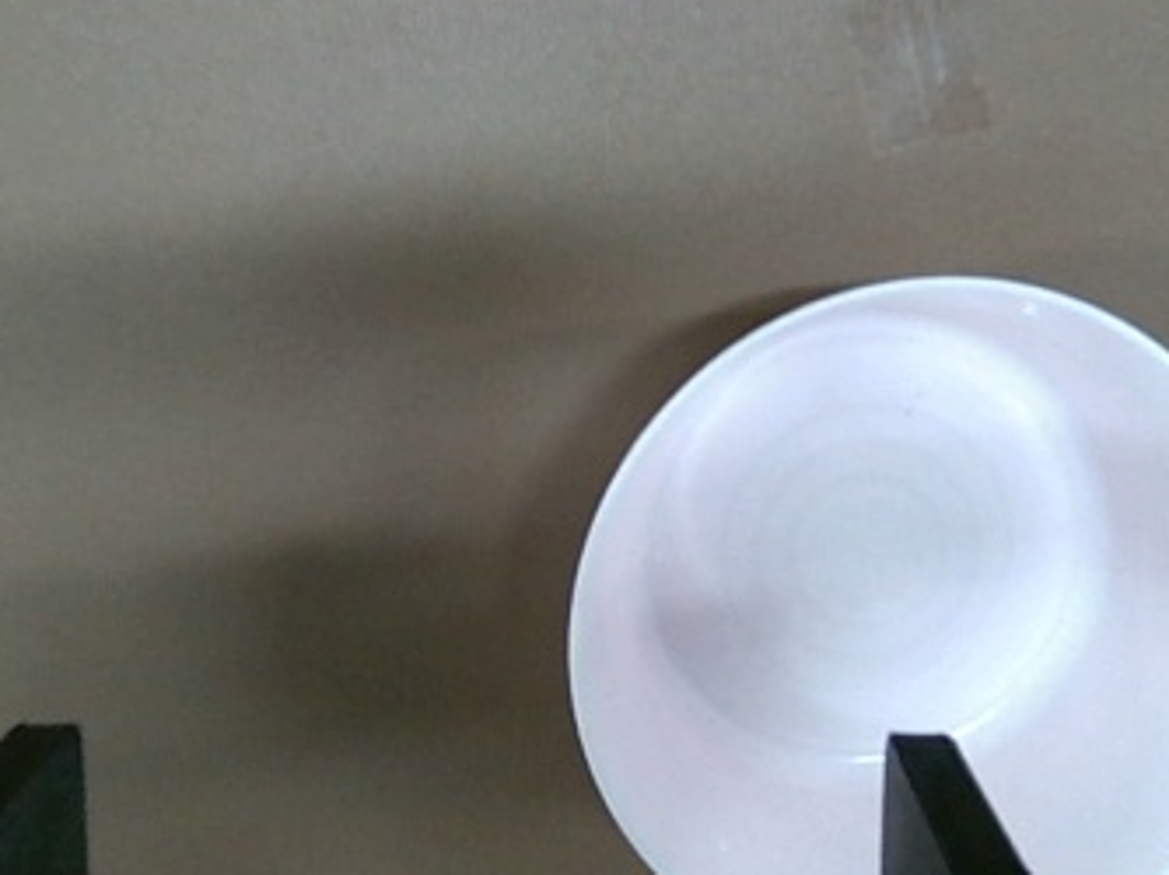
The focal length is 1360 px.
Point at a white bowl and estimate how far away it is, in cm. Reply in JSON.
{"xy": [957, 509], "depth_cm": 26.2}
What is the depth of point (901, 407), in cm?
25.8
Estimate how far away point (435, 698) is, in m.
0.260
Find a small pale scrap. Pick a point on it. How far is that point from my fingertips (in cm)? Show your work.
Where the fingertips would meet: at (489, 759), depth ≈ 16.4 cm
Small pale scrap: at (918, 82), depth ≈ 25.4 cm
Forward = object depth − fingertip depth = 25.4 − 16.4 = 9.0 cm
Right of the fingertips ≈ 7.5 cm
Down from the fingertips ≈ -9.3 cm
Total distance = √(forward² + right² + down²) = √(9.0² + 7.5² + (-9.3)²) = 15.0 cm
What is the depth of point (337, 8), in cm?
24.5
